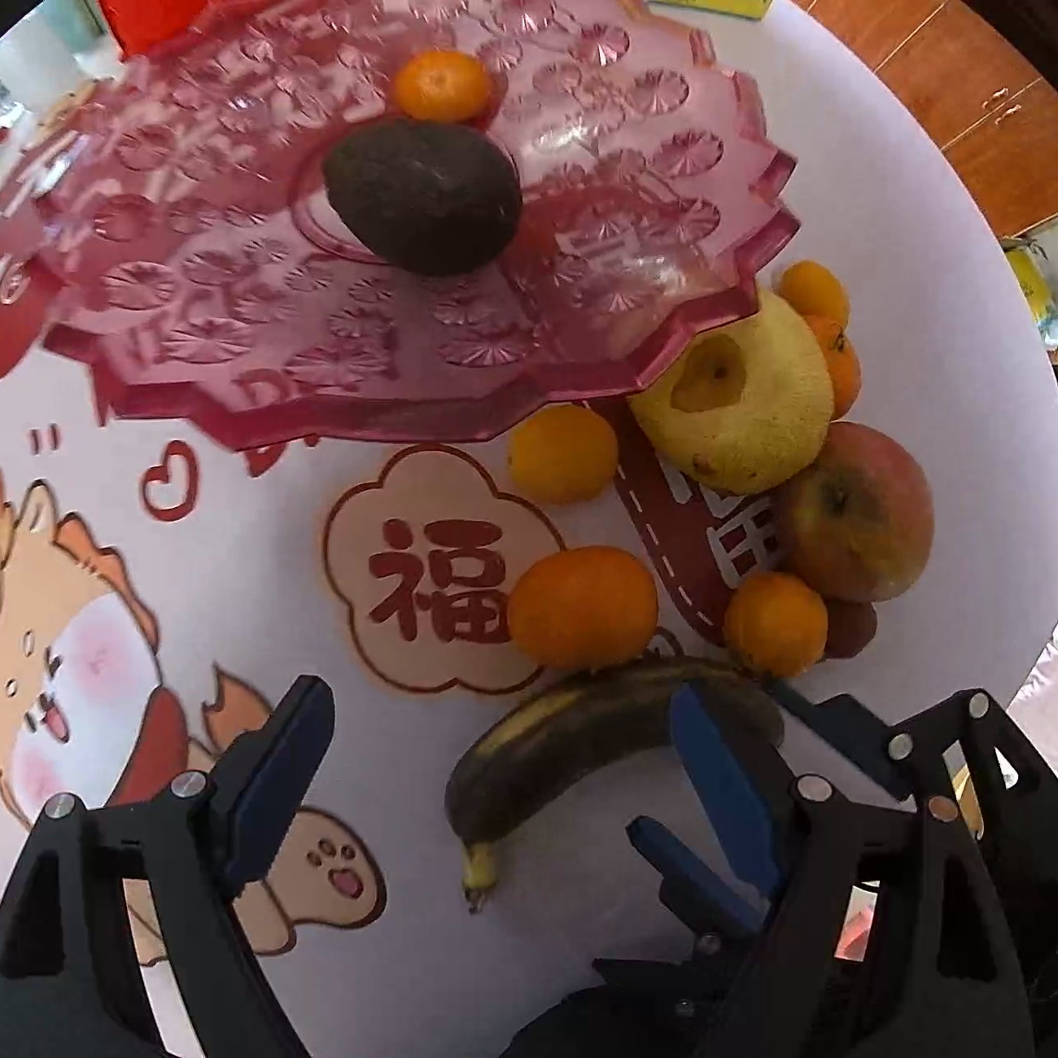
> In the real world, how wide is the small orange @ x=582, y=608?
4.5cm.
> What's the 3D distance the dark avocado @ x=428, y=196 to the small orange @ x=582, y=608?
13.1cm.
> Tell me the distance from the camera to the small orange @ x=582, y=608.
13.8cm.
